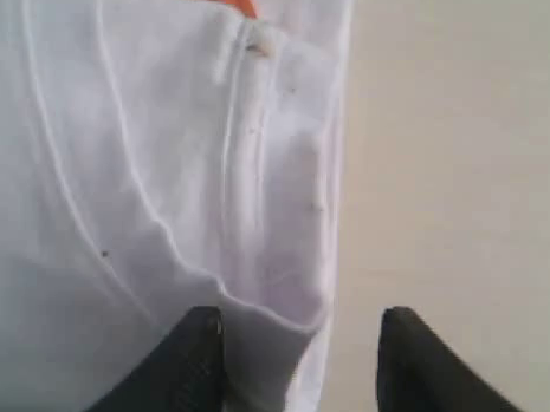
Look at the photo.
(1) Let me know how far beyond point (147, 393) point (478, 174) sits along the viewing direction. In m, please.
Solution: 0.103
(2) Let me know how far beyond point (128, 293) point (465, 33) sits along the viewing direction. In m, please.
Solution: 0.046
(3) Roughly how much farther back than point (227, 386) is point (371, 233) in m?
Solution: 0.052
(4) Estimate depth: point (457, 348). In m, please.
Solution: 0.187
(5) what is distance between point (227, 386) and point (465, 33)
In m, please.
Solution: 0.132
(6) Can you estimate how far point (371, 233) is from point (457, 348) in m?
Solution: 0.046
